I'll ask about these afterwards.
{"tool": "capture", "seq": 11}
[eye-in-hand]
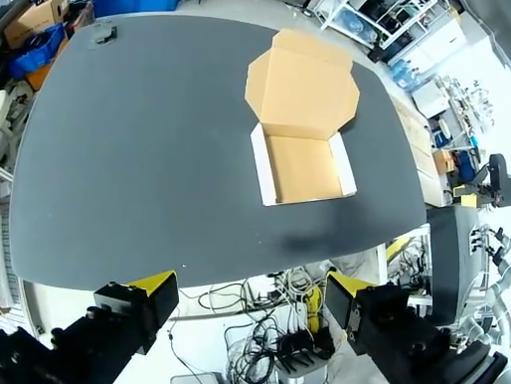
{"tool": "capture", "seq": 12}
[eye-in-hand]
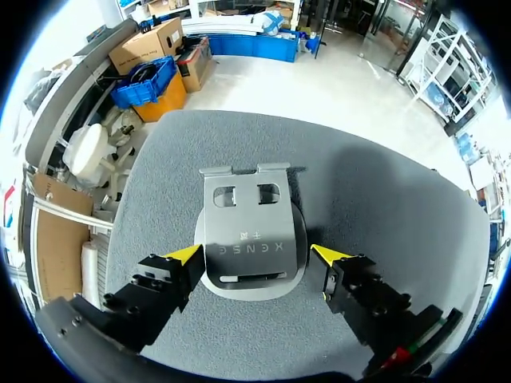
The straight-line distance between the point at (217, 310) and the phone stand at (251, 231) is 6.8 centimetres.
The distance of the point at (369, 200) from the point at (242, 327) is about 15.2 centimetres.
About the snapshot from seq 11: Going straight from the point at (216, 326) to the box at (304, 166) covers 86.0 centimetres.
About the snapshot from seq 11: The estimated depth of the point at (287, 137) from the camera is 41.9 centimetres.
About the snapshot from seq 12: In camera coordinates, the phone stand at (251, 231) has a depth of 10.2 centimetres.
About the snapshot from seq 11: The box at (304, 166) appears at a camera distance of 41.3 centimetres.
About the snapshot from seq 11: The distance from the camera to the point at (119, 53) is 33.6 centimetres.
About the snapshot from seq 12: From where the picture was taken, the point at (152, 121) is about 104.4 centimetres away.
